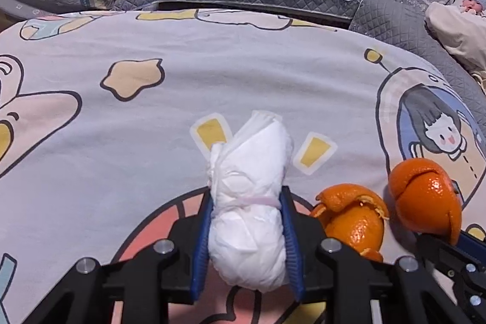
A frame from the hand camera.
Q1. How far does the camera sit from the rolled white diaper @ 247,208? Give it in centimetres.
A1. 10.1 centimetres

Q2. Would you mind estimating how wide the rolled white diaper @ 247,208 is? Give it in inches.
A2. 1.1 inches

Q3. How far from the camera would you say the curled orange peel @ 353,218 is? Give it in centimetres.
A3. 13.1 centimetres

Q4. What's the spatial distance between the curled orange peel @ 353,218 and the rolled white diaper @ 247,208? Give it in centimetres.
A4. 6.8 centimetres

